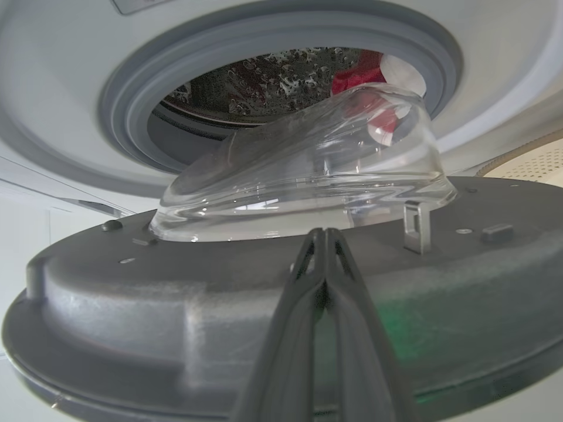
Please estimate how far pixel [475, 96] lies from pixel [198, 18].
1. 218mm 2. 464mm
1.
Is pixel [92, 37] in front of pixel [514, 115], as seen from the camera?
1. Yes 2. No
1.
Ranking pixel [512, 57] and pixel [198, 18] by distance from the camera, which comes out farther?
1. pixel [198, 18] 2. pixel [512, 57]
2.
Find which of pixel [387, 16] and pixel [475, 96] lies farther from the camera.
1. pixel [387, 16] 2. pixel [475, 96]
2.
